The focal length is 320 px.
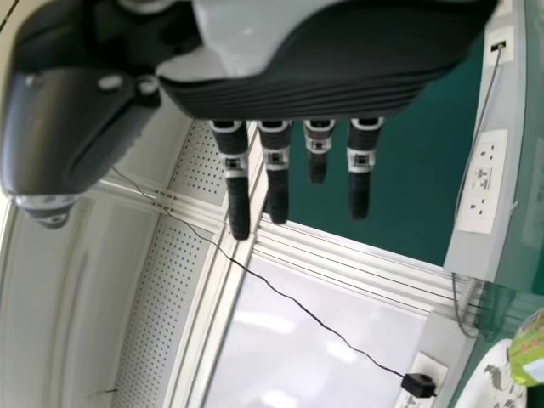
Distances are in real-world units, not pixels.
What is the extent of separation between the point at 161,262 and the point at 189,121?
44.8cm

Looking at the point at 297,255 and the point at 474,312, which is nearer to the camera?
the point at 474,312

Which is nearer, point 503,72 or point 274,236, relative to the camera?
point 503,72

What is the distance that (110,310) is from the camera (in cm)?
83.2

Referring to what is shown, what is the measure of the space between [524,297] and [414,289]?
233 millimetres

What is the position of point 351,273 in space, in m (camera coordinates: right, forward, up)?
(0.140, 0.714, -0.158)

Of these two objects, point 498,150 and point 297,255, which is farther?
point 297,255

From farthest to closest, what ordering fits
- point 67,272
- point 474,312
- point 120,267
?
point 120,267
point 67,272
point 474,312

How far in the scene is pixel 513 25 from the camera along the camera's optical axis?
0.57m

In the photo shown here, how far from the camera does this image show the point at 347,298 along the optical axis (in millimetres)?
705

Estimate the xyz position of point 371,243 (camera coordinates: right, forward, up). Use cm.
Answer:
(18.5, 70.9, -8.9)

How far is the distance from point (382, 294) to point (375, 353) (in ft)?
0.44

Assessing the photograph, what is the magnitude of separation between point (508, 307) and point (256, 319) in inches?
22.71

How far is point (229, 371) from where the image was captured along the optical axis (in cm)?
76.7

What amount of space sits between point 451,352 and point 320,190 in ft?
1.53

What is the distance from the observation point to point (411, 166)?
69.4 cm

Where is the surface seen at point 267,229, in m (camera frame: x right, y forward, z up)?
(-0.060, 0.824, -0.067)

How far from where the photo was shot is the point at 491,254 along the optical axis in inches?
20.12

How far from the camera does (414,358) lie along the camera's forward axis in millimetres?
587

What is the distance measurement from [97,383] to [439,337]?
98.6cm

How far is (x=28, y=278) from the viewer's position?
0.58 metres

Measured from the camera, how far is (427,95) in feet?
2.30

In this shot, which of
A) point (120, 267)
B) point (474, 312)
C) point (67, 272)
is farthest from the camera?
point (120, 267)
